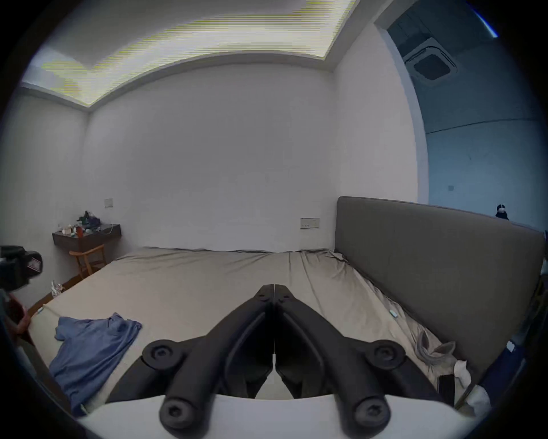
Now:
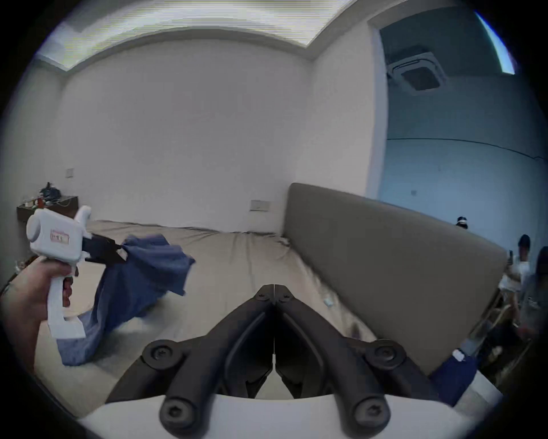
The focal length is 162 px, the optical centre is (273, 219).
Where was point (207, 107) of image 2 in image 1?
[244, 130]
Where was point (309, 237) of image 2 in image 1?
[366, 250]
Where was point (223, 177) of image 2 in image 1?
[271, 198]
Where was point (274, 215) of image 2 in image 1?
[325, 231]
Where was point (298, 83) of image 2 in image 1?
[327, 95]
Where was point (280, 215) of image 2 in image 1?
[330, 231]
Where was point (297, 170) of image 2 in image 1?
[342, 183]
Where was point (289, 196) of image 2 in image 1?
[337, 210]
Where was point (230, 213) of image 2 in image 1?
[281, 233]
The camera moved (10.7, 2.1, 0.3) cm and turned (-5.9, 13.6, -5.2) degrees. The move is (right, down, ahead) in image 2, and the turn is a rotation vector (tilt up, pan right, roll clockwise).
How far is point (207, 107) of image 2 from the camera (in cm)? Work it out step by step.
In image 1: (244, 130)
Lens distortion: too large to triangulate
Estimated depth ≈ 105.5 cm
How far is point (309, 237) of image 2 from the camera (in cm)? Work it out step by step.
In image 1: (366, 250)
Lens distortion: too large to triangulate
Estimated depth ≈ 103.7 cm
